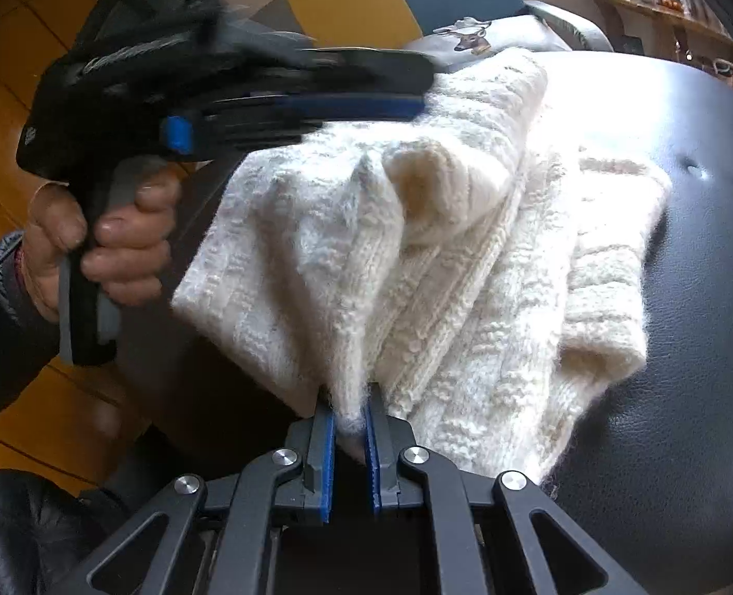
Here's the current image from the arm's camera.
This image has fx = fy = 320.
Which sits further from the lens, the surface at (x=419, y=250) or the surface at (x=390, y=516)? -> the surface at (x=419, y=250)
The surface at (x=382, y=312) — depth? Round it. -> around 12cm
Along the viewing direction, how far away is the surface at (x=101, y=304)? Round it. -> around 14cm
The surface at (x=380, y=231) or the surface at (x=197, y=482): which one is nearer the camera? -> the surface at (x=197, y=482)
Report the depth value at the surface at (x=436, y=267). Round it. -> around 12cm
